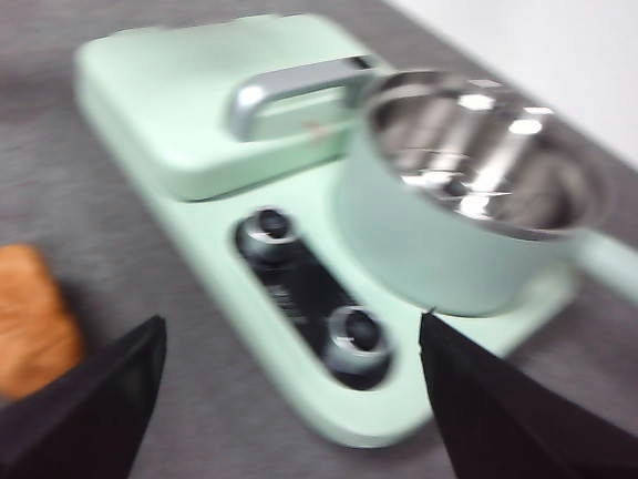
How far are you from the potato located at [17, 318]? Measure from the fingertips.
(A) 448 mm
(B) 102 mm
(C) 214 mm
(C) 214 mm
how far sideways is the pot located at [473, 184] from the tool tip
(A) 134 mm left
(B) 134 mm right
(B) 134 mm right
The pot located at [473, 184]: still ahead of the fingertips after they advance 400 mm in the direction they face?
(A) No
(B) Yes
(A) No
